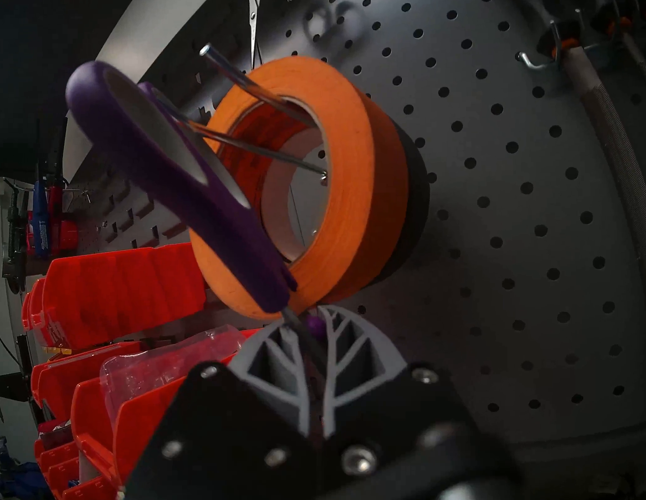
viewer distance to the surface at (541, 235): 161 mm
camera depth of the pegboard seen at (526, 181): 162 mm
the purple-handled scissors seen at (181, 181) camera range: 76 mm
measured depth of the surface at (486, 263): 179 mm
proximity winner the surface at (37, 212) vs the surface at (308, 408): the surface at (308, 408)
